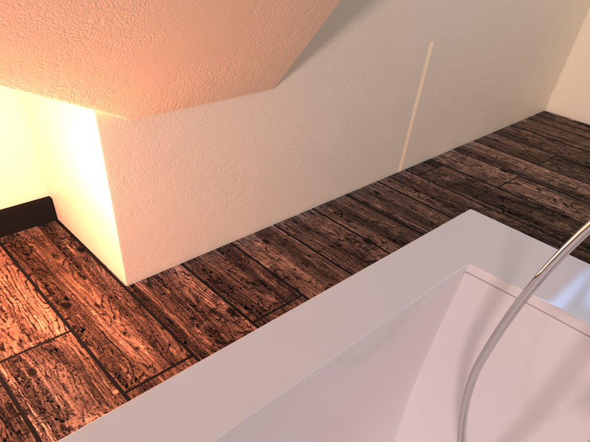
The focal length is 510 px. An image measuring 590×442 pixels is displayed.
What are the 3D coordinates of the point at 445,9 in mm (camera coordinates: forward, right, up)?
(2045, 601, 930)

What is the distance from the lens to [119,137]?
1341 mm

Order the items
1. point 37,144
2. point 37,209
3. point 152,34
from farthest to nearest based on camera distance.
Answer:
point 37,209 > point 37,144 > point 152,34

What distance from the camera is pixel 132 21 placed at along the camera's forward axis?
3.21 ft

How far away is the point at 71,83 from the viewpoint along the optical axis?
1.06 m

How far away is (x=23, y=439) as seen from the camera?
120cm

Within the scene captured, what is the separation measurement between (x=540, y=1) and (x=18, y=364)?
277 cm

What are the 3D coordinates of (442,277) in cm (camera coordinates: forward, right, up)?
(70, 20, -5)

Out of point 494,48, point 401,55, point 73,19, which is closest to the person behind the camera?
point 73,19

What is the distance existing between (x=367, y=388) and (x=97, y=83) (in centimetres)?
86

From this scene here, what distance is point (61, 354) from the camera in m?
1.41

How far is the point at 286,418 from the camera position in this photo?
1.86 ft

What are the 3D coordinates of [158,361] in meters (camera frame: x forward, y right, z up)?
(1.41, -0.38, -0.33)

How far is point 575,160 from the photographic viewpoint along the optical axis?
2.75 m

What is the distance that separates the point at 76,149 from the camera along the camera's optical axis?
1.46m

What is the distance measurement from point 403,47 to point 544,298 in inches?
61.2

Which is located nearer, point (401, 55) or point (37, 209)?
point (37, 209)

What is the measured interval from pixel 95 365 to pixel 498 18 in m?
2.24

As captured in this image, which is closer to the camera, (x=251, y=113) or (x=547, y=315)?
(x=547, y=315)

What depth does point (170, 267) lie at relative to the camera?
5.72ft

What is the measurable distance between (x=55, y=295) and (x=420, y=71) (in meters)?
1.65

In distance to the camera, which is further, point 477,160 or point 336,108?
point 477,160

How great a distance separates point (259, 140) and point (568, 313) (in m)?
1.23
